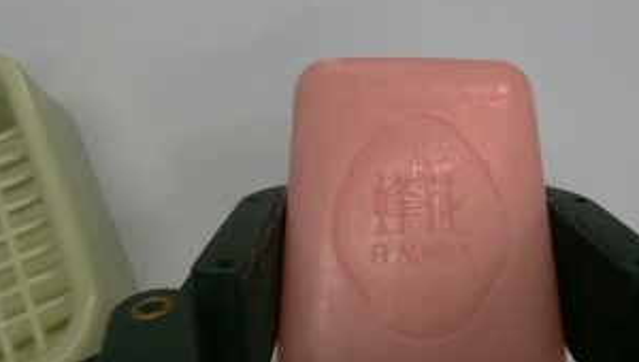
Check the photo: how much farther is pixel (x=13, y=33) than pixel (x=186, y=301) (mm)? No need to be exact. 156
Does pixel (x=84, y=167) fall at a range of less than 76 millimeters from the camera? no
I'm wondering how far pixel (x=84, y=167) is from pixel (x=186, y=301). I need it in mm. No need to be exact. 137
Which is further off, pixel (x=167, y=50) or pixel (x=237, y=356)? pixel (x=167, y=50)
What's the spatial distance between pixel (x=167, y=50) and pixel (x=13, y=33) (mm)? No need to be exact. 68
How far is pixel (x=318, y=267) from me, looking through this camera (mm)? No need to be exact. 74
